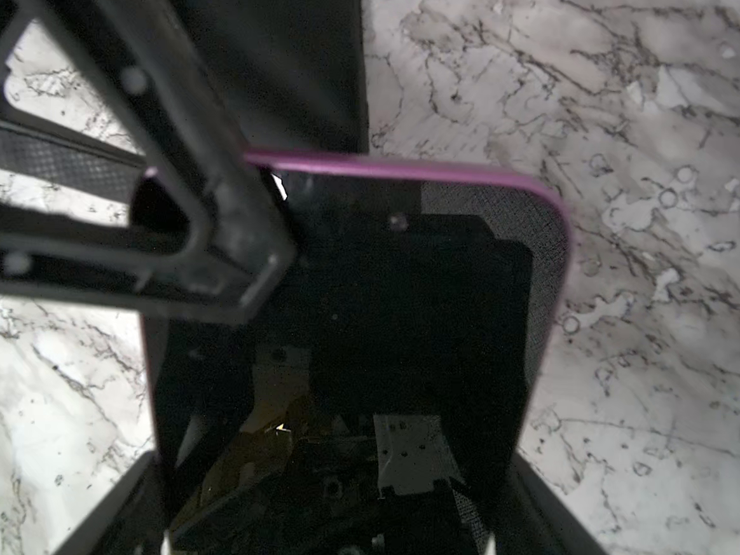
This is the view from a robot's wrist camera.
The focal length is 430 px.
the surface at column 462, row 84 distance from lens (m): 0.141
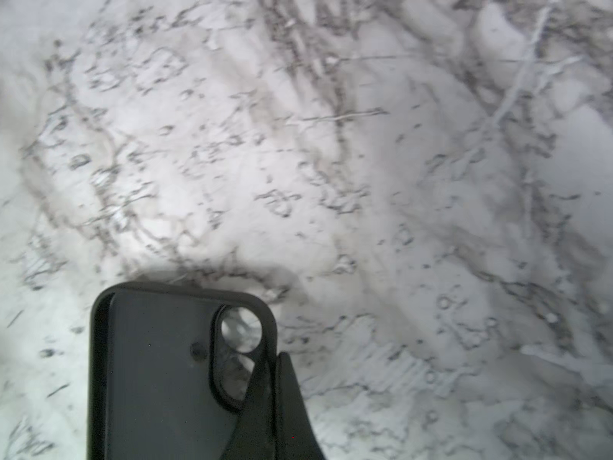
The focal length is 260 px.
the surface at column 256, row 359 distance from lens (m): 0.107
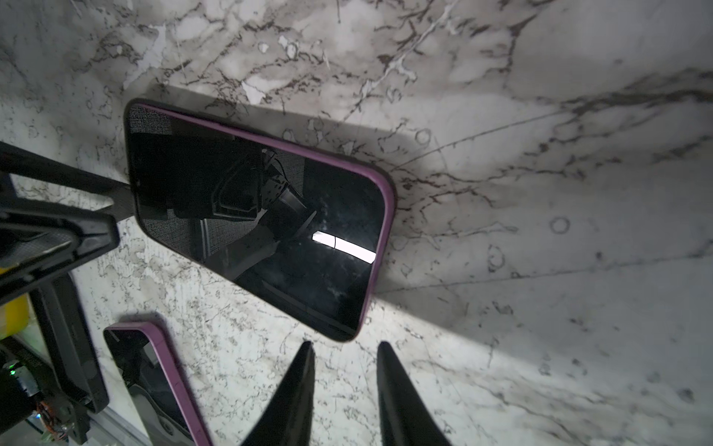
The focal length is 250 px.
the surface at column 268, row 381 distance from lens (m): 0.156
